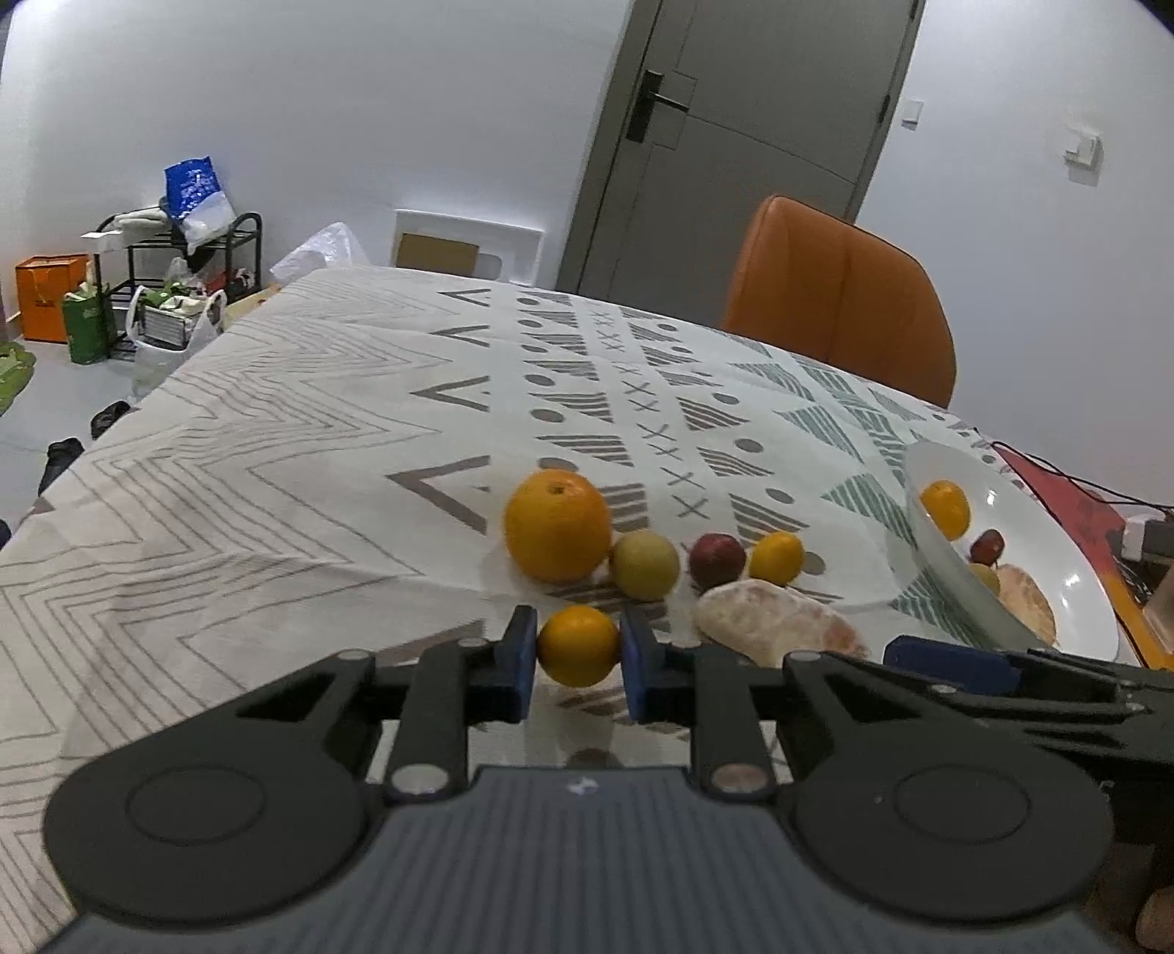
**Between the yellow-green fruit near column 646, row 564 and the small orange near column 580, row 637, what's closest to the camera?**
The nearer one is the small orange.

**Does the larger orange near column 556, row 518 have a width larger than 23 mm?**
yep

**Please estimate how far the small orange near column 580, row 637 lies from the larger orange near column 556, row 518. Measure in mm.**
67 mm

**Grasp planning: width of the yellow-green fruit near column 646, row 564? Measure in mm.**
Best guess: 27 mm.

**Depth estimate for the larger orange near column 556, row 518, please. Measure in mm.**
Around 191 mm.

